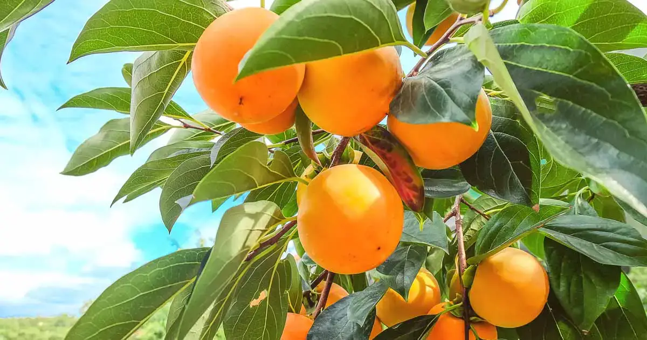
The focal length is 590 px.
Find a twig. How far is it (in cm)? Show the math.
Position in the image: (443, 41)
Endpoints: (407, 75), (481, 15)
Apparent size = √((481 - 407)² + (75 - 15)²) = 95 px
Real size ≈ 6.9 cm
Distance from the camera = focal length · real size / apparent size = 590 · 6.9 / 95 = 42.9 cm
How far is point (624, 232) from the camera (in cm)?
49.1
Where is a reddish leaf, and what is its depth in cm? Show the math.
Position in the image: (394, 165)
Endpoints: (369, 130), (423, 204)
Apparent size = √((423 - 369)² + (204 - 130)²) = 92 px
Real size ≈ 5.9 cm
Distance from the camera = focal length · real size / apparent size = 590 · 5.9 / 92 = 37.8 cm
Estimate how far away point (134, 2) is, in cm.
36.6
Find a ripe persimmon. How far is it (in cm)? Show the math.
Position in the image: (225, 69)
Endpoints: (216, 19), (266, 120)
Apparent size = √((266 - 216)² + (120 - 19)²) = 113 px
Real size ≈ 6.5 cm
Distance from the camera = focal length · real size / apparent size = 590 · 6.5 / 113 = 33.9 cm
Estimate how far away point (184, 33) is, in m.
0.385
